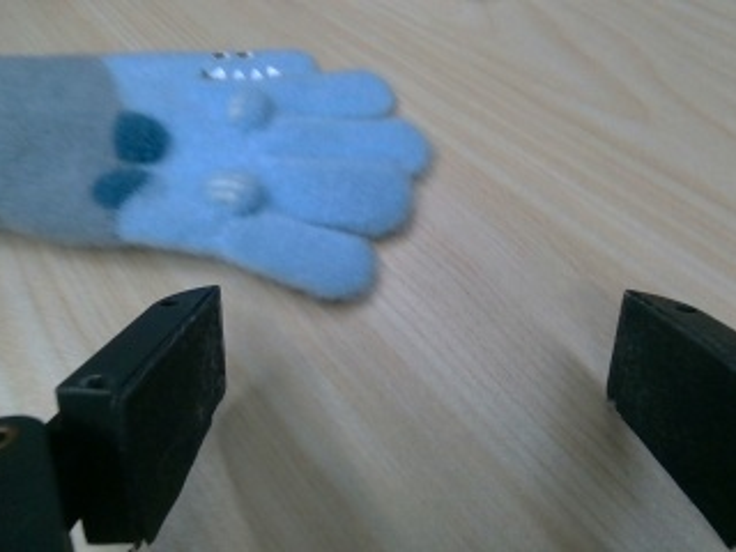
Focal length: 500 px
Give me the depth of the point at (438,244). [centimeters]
12.4
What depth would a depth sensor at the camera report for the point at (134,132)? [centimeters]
12.6
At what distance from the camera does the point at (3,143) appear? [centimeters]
12.1
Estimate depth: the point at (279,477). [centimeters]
9.8
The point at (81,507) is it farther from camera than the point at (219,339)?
No
